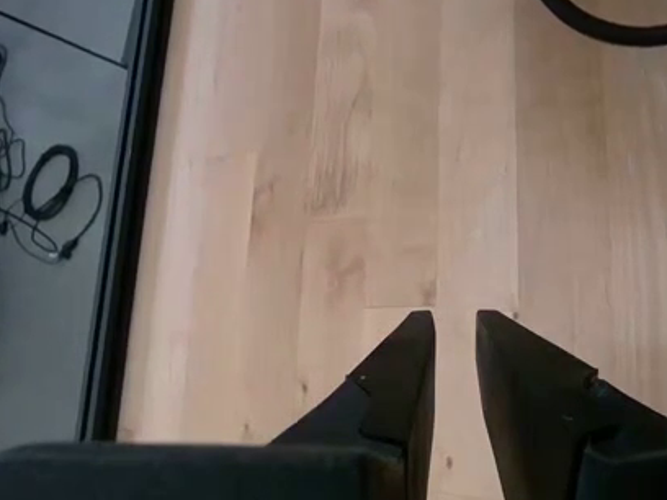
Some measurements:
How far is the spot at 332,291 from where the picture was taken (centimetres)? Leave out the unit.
33.5
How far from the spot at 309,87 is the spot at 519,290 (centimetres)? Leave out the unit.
20.7
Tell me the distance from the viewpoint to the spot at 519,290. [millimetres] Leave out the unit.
270
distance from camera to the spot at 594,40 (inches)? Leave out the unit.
10.7
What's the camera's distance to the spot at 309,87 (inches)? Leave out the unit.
14.9
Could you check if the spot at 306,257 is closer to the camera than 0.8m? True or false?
true
